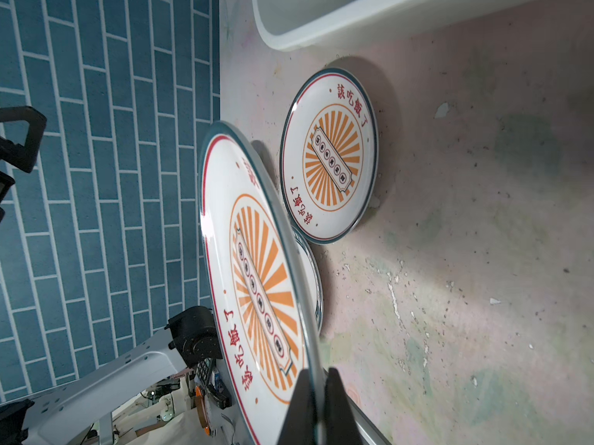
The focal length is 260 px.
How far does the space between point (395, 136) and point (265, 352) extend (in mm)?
198

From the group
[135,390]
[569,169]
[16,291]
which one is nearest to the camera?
[569,169]

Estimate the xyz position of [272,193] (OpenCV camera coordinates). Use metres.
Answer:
(-0.008, -0.009, 0.094)

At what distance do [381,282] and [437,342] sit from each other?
0.222ft

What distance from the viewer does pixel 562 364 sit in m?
0.145

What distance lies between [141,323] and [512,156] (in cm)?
82.4

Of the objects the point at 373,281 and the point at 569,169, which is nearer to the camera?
the point at 569,169

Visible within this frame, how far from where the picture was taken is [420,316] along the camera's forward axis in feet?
0.728

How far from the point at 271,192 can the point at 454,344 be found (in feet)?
0.650

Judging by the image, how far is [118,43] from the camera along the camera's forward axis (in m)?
0.557

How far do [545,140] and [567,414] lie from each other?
15.4cm

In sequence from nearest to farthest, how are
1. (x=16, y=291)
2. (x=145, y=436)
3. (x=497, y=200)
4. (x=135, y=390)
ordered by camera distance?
(x=497, y=200) → (x=135, y=390) → (x=16, y=291) → (x=145, y=436)

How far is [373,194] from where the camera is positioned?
0.259 metres

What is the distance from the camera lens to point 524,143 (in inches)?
6.11

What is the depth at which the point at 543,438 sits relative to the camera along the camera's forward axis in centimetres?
15.5

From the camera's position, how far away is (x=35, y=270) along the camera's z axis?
565 mm

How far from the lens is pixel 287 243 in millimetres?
84

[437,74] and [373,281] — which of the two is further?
[373,281]

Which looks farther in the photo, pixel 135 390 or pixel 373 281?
pixel 135 390

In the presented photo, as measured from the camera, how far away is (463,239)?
0.189 m

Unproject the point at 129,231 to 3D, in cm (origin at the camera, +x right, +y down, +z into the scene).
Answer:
(-39.4, 2.1, 64.0)

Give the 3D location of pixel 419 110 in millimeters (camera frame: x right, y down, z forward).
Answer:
(102, -86, 212)

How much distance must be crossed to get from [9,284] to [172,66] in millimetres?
534
